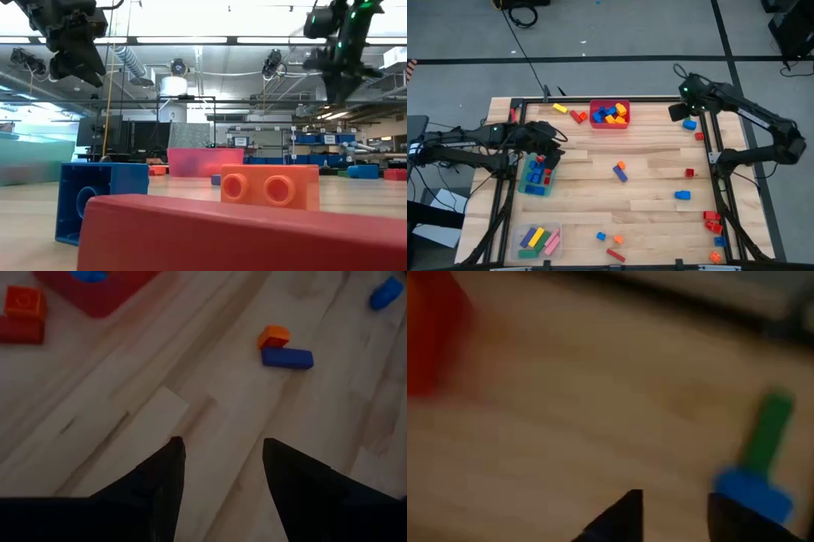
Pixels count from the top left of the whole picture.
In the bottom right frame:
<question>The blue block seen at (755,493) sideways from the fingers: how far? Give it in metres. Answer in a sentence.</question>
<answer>Measured left/right from the fingertips, the blue block seen at (755,493) sits 0.073 metres to the right.</answer>
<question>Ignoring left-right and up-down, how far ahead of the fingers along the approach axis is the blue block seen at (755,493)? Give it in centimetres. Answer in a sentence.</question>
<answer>Counting only the direction the gripper points, the blue block seen at (755,493) is ahead of the jaw tips by 13.1 centimetres.</answer>
